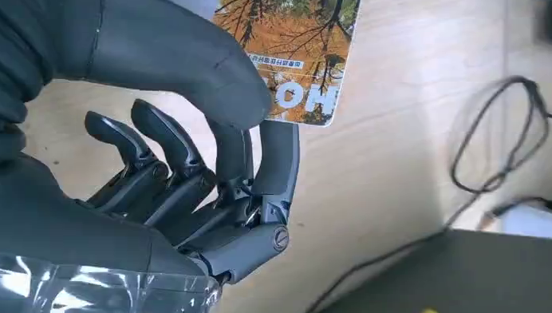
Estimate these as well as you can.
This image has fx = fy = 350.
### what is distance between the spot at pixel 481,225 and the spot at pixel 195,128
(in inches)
17.2

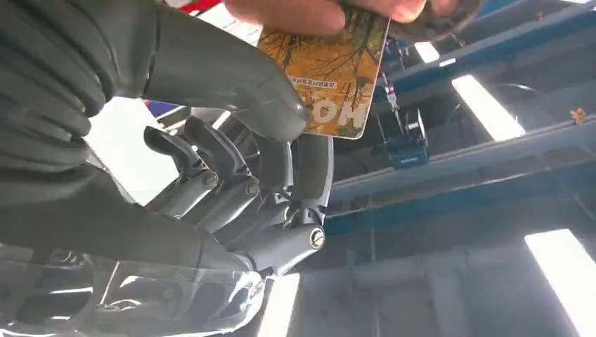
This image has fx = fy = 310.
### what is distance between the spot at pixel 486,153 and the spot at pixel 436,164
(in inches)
13.2

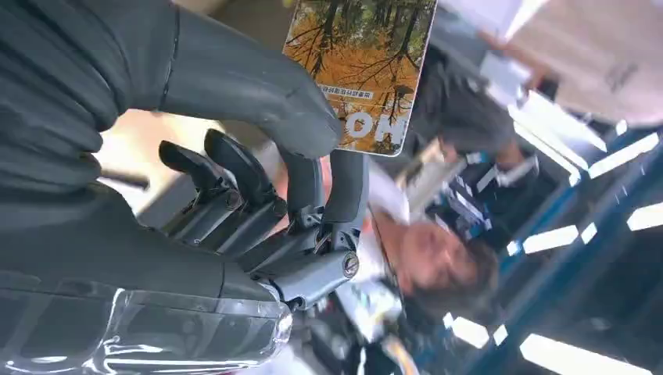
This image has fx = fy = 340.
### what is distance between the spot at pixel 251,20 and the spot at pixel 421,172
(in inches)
100.8

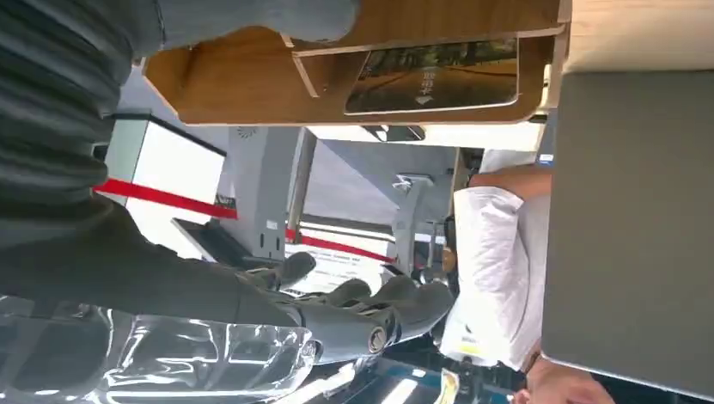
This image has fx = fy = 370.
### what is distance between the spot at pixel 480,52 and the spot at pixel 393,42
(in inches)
1.4

